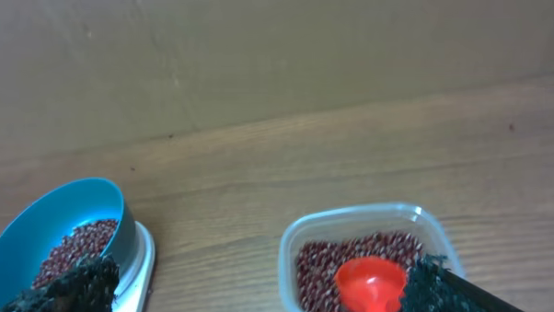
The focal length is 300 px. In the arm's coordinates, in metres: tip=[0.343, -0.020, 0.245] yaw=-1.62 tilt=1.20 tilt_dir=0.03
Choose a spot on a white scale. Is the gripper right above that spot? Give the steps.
White scale: pixel (132, 289)
Spot straight below the gripper: below the picture
Error right in the picture ≈ -0.218 m
Error up in the picture ≈ 0.099 m
Picture right, in the arm's axes = (cos(yaw), sin(yaw)) = (cos(-1.62), sin(-1.62)) = (-0.049, -0.999)
Picture up, in the arm's axes = (-sin(yaw), cos(yaw)) = (0.999, -0.049)
Move = error right × picture right + error up × picture up = -0.218 × (-0.049, -0.999) + 0.099 × (0.999, -0.049) = (0.110, 0.213) m
Goal = tip + move = (0.343, -0.020) + (0.110, 0.213) = (0.453, 0.193) m
Length of the move = √(0.110² + 0.213²) = 0.240 m
Lined up (within 0.02 m)? 0.240 ≥ 0.02, so no
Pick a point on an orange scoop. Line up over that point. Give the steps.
Orange scoop: pixel (371, 277)
Spot straight below the gripper: below the picture
Error right in the picture ≈ 0.062 m
Error up in the picture ≈ 0.089 m
Picture right, in the arm's axes = (cos(yaw), sin(yaw)) = (cos(-1.62), sin(-1.62)) = (-0.049, -0.999)
Picture up, in the arm's axes = (-sin(yaw), cos(yaw)) = (0.999, -0.049)
Move = error right × picture right + error up × picture up = 0.062 × (-0.049, -0.999) + 0.089 × (0.999, -0.049) = (0.086, -0.066) m
Goal = tip + move = (0.343, -0.020) + (0.086, -0.066) = (0.429, -0.086) m
Length of the move = √(0.086² + (-0.066)²) = 0.108 m
Lined up already (within 0.02 m)? 0.108 ≥ 0.02, so no
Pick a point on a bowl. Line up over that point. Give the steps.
Bowl: pixel (86, 201)
Spot straight below the gripper: below the picture
Error right in the picture ≈ -0.297 m
Error up in the picture ≈ 0.208 m
Picture right, in the arm's axes = (cos(yaw), sin(yaw)) = (cos(-1.62), sin(-1.62)) = (-0.049, -0.999)
Picture up, in the arm's axes = (-sin(yaw), cos(yaw)) = (0.999, -0.049)
Move = error right × picture right + error up × picture up = -0.297 × (-0.049, -0.999) + 0.208 × (0.999, -0.049) = (0.222, 0.287) m
Goal = tip + move = (0.343, -0.020) + (0.222, 0.287) = (0.565, 0.267) m
Length of the move = √(0.222² + 0.287²) = 0.363 m
Lined up already (within 0.02 m)? 0.363 ≥ 0.02, so no
